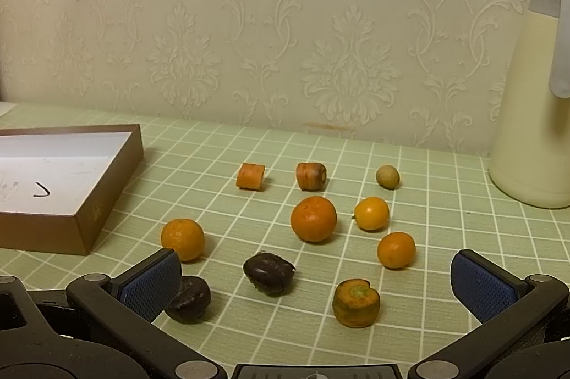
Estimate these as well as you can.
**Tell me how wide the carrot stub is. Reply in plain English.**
Edge to edge, the carrot stub spans 4 cm.

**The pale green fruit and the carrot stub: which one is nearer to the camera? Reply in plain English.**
Weighing the pale green fruit against the carrot stub for camera distance, the nearer is the carrot stub.

